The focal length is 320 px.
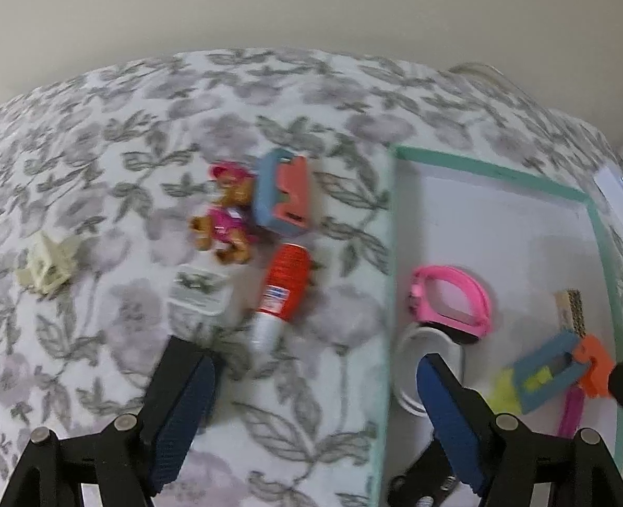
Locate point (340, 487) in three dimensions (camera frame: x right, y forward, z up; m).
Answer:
(0.019, 0.166, -0.151)

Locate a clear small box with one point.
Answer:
(200, 292)

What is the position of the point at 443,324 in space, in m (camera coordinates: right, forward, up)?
(0.087, 0.193, -0.045)

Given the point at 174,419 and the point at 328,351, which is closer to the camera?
the point at 174,419

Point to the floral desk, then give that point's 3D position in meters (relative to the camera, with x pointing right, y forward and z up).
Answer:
(105, 149), at (-0.239, 0.304, 0.125)

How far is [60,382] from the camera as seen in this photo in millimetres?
190

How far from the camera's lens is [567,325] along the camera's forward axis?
0.197 metres

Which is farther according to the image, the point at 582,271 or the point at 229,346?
the point at 582,271

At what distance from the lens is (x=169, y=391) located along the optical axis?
0.253 ft

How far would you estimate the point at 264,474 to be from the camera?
170mm

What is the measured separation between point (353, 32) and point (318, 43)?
0.053 metres

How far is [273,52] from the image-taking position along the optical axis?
1.230 feet

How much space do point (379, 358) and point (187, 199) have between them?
20.5 cm

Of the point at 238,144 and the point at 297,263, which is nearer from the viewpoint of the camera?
the point at 297,263

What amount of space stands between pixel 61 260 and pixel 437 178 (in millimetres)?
356

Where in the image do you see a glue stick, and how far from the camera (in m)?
(280,295), 0.207 m

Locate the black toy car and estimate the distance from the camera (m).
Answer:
(419, 481), 0.147 m

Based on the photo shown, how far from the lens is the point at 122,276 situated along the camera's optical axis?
0.765 ft

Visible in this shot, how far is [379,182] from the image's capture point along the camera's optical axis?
272 millimetres

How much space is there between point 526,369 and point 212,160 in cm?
31.6

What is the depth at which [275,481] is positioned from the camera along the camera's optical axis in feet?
0.552
